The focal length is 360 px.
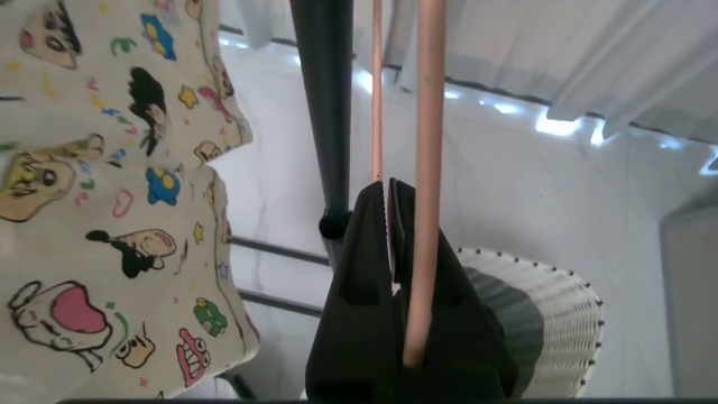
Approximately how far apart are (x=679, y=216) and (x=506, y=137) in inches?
22.24

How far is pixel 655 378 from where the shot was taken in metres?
0.977

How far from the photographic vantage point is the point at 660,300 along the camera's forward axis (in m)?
1.060

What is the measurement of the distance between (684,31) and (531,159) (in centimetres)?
46.5

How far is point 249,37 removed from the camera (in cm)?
119.2

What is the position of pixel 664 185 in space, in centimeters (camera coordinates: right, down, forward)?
(100.4, -5.2, 115.6)

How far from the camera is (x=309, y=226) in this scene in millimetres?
1068

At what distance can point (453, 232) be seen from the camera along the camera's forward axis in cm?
108.6

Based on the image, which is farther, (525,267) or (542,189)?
(542,189)

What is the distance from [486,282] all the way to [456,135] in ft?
1.809

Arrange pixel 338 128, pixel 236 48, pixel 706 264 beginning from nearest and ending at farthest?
pixel 338 128
pixel 706 264
pixel 236 48

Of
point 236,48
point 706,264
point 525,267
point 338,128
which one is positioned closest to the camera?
point 338,128

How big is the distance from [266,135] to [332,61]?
1.056 meters

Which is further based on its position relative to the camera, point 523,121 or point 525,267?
point 523,121

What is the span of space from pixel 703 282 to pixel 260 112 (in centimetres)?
136.5

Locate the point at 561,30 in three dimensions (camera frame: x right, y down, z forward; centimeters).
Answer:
(54.6, -45.2, 94.7)

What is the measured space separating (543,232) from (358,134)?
2.122ft

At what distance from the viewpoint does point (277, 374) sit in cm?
95.3

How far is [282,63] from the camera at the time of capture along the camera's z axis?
1232 mm

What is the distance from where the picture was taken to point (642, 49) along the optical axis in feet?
3.011

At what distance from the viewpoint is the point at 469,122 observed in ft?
3.882

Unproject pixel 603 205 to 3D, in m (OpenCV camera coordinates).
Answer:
(0.779, 0.012, 1.126)
